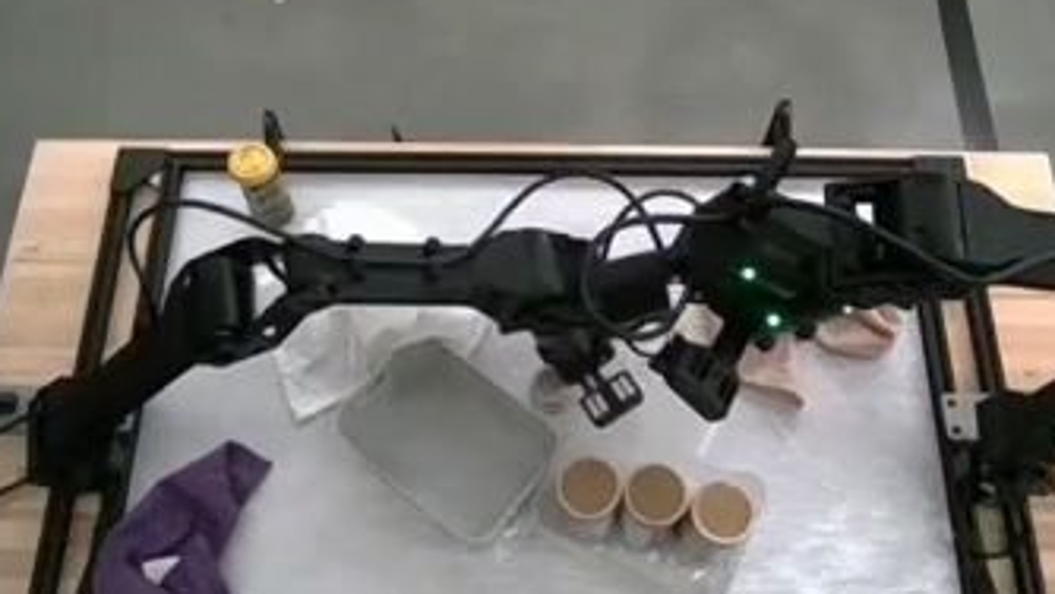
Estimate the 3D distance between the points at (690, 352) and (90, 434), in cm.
54.6
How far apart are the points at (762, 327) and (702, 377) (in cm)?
5.8
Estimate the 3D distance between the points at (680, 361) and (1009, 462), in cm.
38.7
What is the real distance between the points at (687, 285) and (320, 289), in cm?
26.6
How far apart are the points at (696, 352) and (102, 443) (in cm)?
55.1
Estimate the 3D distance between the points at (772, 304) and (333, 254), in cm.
32.3
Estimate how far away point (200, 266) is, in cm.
77.5
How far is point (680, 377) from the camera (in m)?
0.708
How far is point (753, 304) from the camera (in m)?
0.715
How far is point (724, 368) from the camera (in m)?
0.724
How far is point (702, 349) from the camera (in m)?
0.717
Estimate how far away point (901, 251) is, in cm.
60.2
